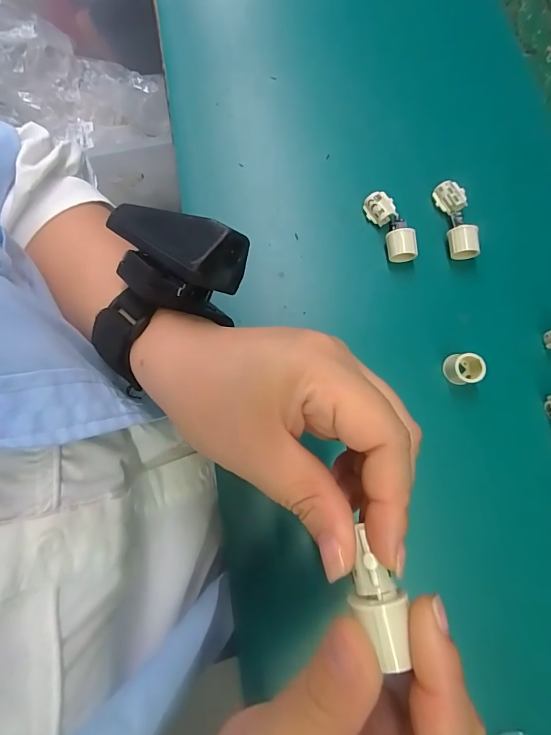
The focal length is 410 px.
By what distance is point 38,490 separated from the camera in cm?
15.1

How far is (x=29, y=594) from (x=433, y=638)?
136 mm

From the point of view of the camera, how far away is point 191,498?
10.69 inches

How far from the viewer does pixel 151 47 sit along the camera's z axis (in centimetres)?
84.1

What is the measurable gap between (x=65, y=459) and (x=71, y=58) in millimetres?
1053

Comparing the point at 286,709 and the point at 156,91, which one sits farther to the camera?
the point at 156,91

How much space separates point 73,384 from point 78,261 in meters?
0.088

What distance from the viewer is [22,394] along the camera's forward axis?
147 millimetres

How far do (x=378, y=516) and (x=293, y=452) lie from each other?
3.5 centimetres

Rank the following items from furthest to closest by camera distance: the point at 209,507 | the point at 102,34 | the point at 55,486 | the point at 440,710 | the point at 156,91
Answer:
the point at 102,34
the point at 156,91
the point at 209,507
the point at 55,486
the point at 440,710

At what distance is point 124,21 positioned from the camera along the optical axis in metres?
0.825

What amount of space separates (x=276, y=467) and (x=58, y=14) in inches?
55.18

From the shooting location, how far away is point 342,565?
0.143m

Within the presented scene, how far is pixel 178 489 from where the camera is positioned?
26.9 centimetres

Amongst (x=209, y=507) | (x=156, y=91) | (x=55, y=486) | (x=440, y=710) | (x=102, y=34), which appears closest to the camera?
(x=440, y=710)

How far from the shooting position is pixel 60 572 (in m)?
0.157

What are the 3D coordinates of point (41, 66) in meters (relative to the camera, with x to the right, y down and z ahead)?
(-0.525, -0.675, 0.810)

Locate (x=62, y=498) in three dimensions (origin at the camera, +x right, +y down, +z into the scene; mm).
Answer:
(-83, 50, 159)

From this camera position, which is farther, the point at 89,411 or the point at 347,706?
the point at 89,411

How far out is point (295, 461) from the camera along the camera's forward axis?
153 millimetres

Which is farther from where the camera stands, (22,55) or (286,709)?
(22,55)

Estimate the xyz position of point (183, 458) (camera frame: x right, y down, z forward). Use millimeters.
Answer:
(-64, 60, 280)
